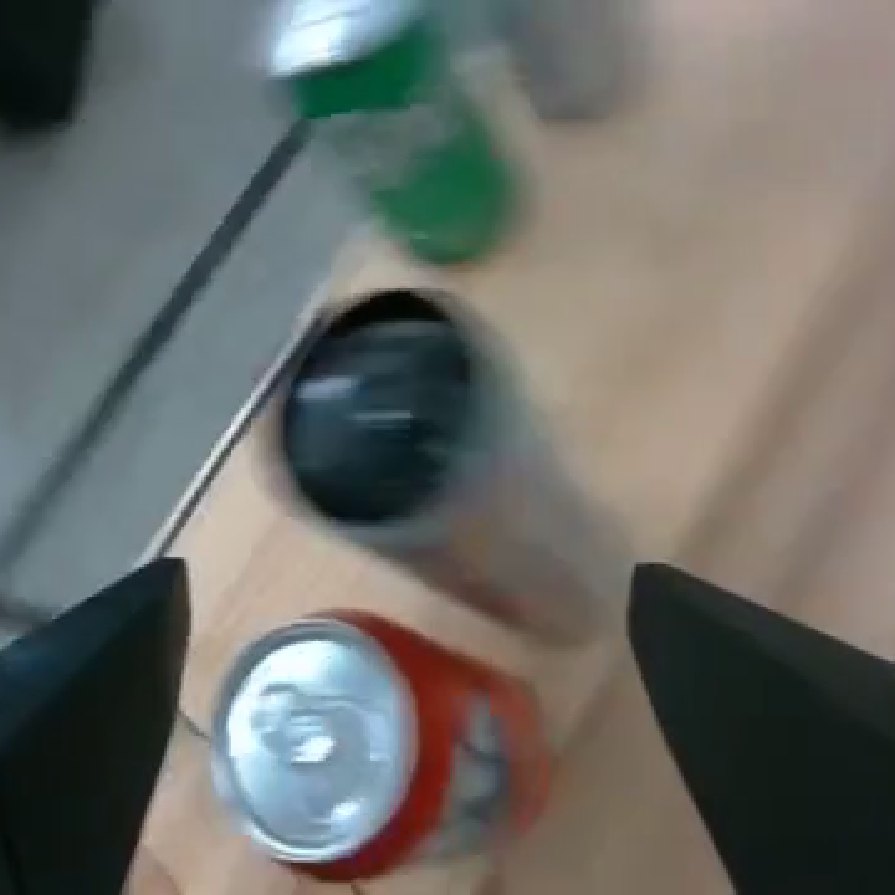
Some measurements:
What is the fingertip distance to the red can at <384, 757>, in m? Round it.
0.08 m
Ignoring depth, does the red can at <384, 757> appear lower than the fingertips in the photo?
yes
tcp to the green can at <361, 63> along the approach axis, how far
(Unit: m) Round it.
0.20 m
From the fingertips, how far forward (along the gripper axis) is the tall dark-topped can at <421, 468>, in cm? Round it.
5 cm
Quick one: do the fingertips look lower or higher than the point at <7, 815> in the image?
higher
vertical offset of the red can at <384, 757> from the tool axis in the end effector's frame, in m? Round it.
0.07 m down
